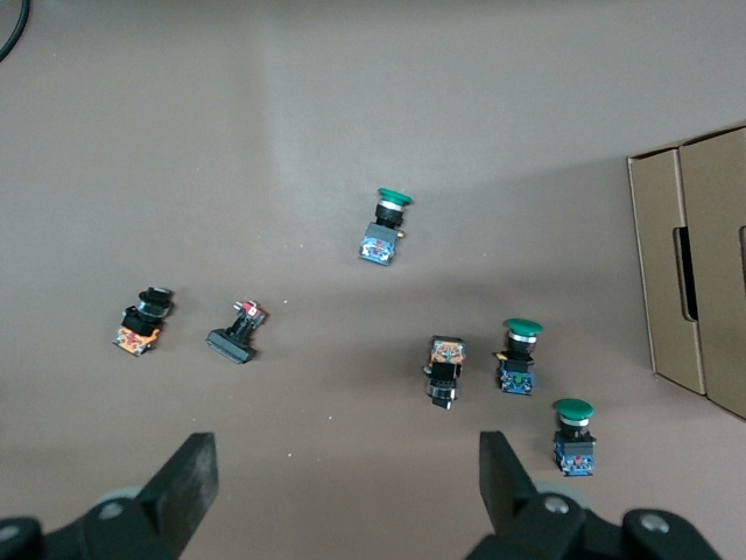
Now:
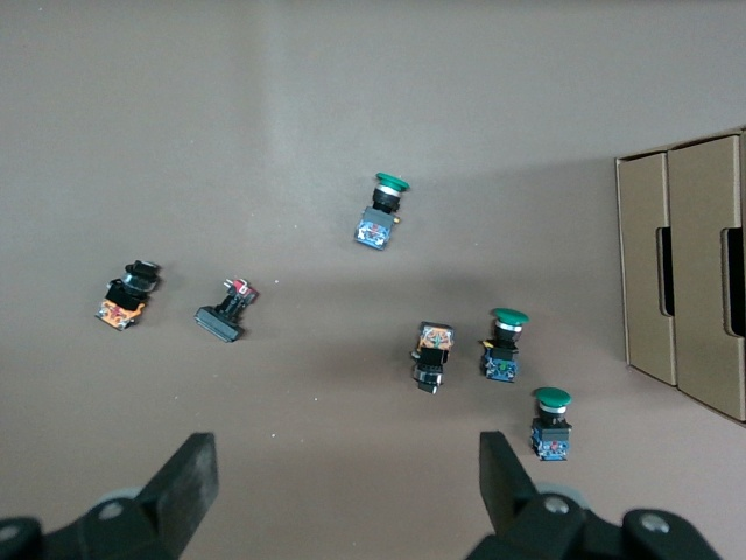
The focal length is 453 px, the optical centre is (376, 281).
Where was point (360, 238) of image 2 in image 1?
[365, 255]
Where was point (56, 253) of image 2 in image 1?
[76, 283]
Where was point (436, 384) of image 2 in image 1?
[450, 399]
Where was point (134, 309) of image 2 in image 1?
[149, 335]
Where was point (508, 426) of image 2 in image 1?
[529, 440]
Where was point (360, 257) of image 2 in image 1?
[367, 273]
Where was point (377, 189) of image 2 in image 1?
[379, 205]
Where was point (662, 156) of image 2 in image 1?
[674, 153]
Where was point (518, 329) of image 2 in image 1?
[532, 340]
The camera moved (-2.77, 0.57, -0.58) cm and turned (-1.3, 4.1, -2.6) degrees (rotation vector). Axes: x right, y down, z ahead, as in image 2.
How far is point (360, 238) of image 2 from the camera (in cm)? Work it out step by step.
In image 1: (365, 255)
Lens distortion: small
With the camera's turn undone = (365, 255) rotated by (1.3, -4.1, 2.6) degrees = (334, 243)
Parallax in x = 334 - 360 = -26 px
Pixels from centre = 334 - 376 = -42 px
Depth = (focal length × move right - pixels from centre × move ahead) / parallax = (453 × (-2.77) - (-42) × (-0.58)) / (-26) = (-1254.81 - 24.36) / (-26) = -1279.17 / (-26) = 49.2 cm
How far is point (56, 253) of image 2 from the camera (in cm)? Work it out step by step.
In image 1: (76, 283)
Lens distortion: small
With the camera's turn undone = (76, 283) rotated by (1.3, -4.1, 2.6) degrees = (27, 257)
Parallax in x = 27 - 56 = -29 px
Pixels from centre = 27 - 376 = -349 px
Depth = (focal length × move right - pixels from centre × move ahead) / parallax = (453 × (-2.77) - (-349) × (-0.58)) / (-29) = (-1254.81 - 202.42) / (-29) = -1457.23 / (-29) = 50.2 cm
